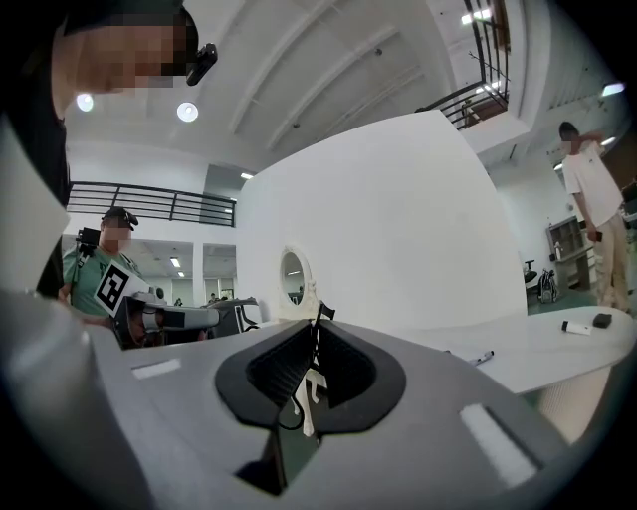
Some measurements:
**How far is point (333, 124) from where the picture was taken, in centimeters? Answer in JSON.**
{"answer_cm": 393.8}

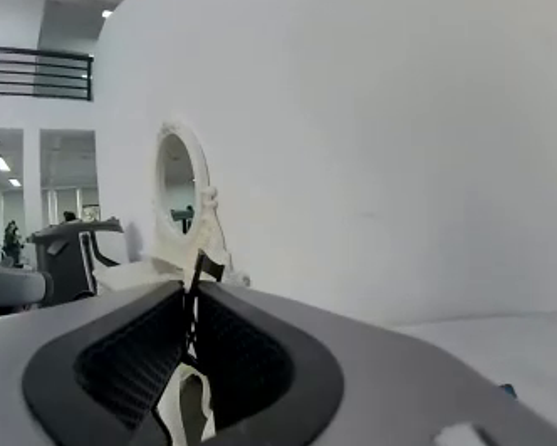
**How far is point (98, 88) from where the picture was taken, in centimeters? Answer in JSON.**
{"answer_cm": 225.8}

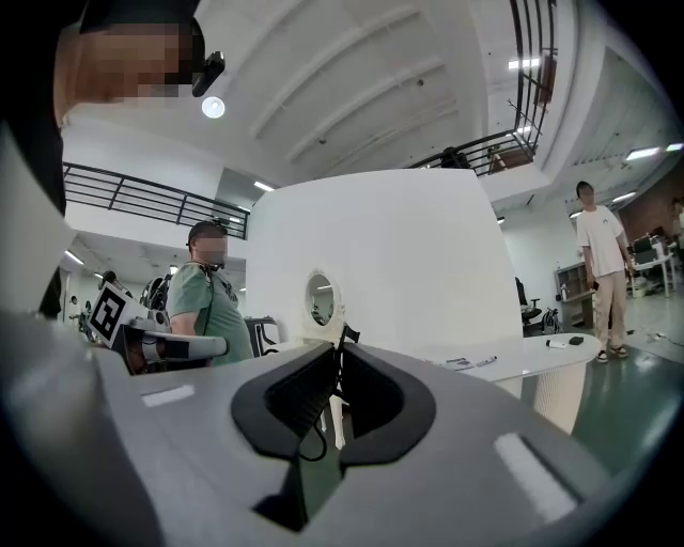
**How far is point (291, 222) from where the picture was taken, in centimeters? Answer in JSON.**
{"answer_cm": 227.3}

